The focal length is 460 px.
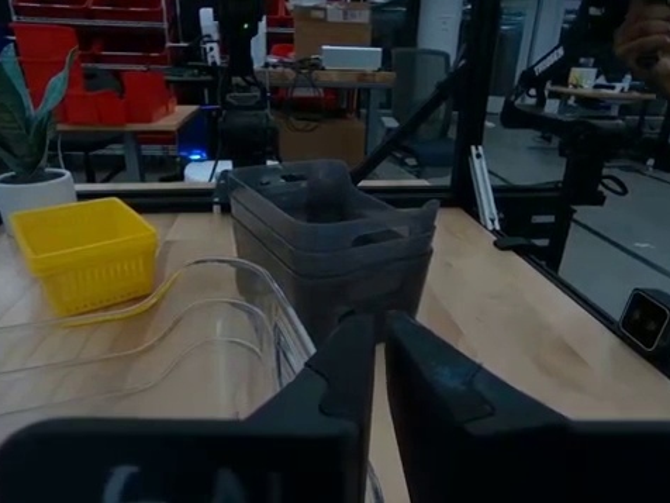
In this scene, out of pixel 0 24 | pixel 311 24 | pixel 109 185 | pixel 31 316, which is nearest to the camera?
pixel 31 316

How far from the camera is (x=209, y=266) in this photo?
558 millimetres

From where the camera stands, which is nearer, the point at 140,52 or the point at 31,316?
the point at 31,316

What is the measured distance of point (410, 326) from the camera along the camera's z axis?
0.307 feet

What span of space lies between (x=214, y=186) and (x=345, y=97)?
88.20 inches

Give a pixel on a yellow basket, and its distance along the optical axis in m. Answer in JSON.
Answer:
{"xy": [87, 252], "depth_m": 0.423}

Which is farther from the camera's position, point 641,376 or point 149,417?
point 641,376

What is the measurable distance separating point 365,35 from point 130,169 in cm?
146.1

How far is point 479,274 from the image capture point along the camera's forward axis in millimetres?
563

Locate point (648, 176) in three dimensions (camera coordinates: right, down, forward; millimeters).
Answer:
(3398, -809, 4839)

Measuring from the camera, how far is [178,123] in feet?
7.023

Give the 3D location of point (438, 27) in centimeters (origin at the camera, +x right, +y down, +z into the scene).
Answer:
(83.8, -180.8, 366.7)

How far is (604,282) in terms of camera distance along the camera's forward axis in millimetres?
2553

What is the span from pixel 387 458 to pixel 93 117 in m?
2.160

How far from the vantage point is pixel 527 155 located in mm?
4408

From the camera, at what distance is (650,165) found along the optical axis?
4938mm

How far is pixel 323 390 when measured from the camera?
0.066 meters

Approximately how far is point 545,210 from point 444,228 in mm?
251
